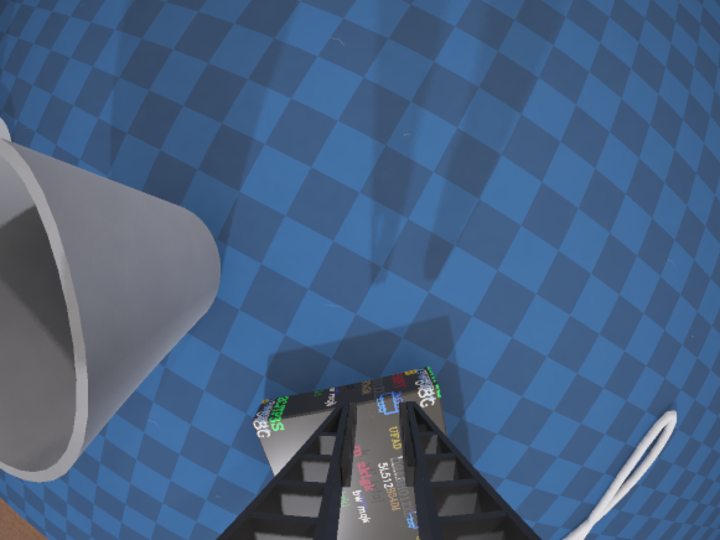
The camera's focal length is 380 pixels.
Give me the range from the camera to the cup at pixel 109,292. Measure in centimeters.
6.4 centimeters
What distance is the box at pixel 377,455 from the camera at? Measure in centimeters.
14.7 centimeters
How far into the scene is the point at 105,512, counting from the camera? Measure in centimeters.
17.8 centimeters
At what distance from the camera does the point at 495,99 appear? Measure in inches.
6.0 inches
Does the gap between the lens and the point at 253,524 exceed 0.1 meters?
No
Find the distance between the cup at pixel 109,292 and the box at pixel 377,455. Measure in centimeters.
12.5 centimeters
